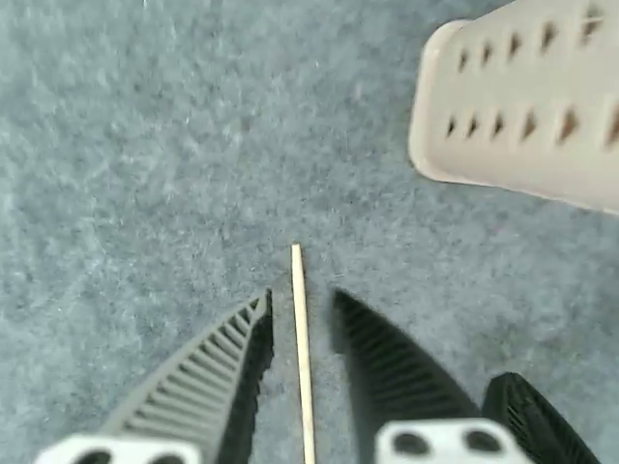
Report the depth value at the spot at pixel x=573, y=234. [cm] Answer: approximately 24.5 cm
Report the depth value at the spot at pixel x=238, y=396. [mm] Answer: approximately 89 mm
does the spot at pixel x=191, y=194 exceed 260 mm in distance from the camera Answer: no
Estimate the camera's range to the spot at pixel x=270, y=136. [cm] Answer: approximately 20.0 cm
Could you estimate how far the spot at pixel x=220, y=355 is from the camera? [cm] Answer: approximately 10.0 cm
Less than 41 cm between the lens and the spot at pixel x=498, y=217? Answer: yes
